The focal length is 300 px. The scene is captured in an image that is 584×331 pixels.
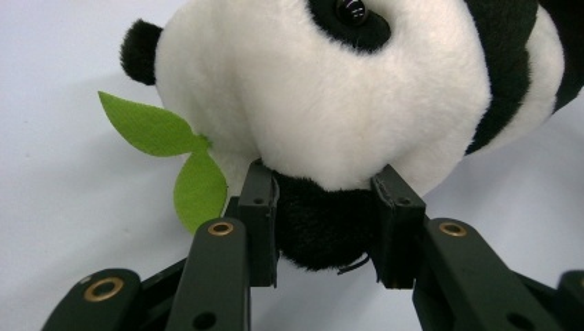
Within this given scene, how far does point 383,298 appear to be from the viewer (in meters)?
0.148

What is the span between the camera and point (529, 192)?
9.34 inches

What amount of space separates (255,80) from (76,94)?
5.10 inches

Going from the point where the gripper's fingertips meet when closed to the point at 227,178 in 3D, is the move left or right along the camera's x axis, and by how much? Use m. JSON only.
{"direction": "left", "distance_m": 0.033}

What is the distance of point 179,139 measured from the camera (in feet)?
0.368

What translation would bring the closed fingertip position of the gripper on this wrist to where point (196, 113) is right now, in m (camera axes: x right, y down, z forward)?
(-0.046, -0.027, 0.001)

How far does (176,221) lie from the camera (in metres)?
0.141

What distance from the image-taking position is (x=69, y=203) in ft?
0.430

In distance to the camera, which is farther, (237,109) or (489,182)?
(489,182)

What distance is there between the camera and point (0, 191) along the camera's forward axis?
0.413 feet

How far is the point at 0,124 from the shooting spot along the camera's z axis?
0.142m

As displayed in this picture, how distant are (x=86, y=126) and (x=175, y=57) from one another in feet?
0.272

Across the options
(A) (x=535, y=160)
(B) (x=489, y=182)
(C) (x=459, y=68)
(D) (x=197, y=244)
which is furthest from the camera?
(A) (x=535, y=160)

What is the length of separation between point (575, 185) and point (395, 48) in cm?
27.9

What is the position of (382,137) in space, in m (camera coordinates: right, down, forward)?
(0.030, -0.009, 0.099)

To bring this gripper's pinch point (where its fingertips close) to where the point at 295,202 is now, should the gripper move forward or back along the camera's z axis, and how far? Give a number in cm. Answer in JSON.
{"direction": "back", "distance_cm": 2.7}

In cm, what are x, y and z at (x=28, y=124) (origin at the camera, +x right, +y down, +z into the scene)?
(-13.0, -2.0, 14.6)

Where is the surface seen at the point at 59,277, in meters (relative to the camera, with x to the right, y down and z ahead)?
(-0.090, 0.043, 0.115)

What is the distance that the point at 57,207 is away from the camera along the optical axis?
0.422 ft

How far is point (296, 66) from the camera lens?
9.2 cm

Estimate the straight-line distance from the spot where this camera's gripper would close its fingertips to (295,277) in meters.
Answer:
0.054

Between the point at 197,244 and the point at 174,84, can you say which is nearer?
the point at 197,244

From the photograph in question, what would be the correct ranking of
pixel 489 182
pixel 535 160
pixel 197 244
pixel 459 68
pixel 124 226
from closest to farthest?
1. pixel 197 244
2. pixel 459 68
3. pixel 124 226
4. pixel 489 182
5. pixel 535 160

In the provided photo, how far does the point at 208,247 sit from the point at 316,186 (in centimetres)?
3.7

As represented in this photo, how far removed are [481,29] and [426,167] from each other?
2.00 inches

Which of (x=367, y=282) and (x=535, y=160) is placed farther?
(x=535, y=160)

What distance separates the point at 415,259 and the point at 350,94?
0.052 metres
